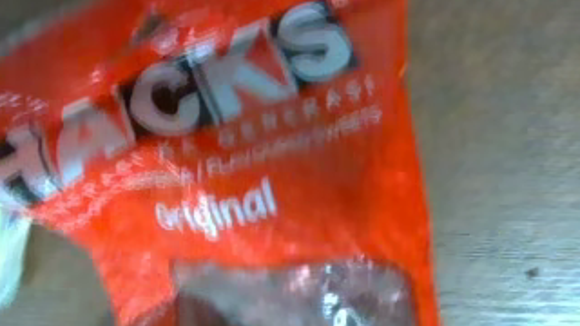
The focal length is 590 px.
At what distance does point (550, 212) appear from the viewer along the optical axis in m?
0.161

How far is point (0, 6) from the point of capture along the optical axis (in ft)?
0.542

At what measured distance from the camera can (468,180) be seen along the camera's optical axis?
16.1 cm

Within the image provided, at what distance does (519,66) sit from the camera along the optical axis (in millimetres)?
152

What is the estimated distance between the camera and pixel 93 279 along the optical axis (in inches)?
7.24

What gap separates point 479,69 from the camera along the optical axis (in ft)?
0.505

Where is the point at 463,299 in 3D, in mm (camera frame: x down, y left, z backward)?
(40, -51, -170)

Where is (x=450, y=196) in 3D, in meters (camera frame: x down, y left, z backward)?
(0.009, -0.045, -0.163)

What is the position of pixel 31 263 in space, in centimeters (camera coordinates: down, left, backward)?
(3.2, 8.2, -18.5)

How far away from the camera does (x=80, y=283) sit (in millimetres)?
185

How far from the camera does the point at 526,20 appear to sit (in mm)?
150

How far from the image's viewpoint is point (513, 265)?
0.166 meters
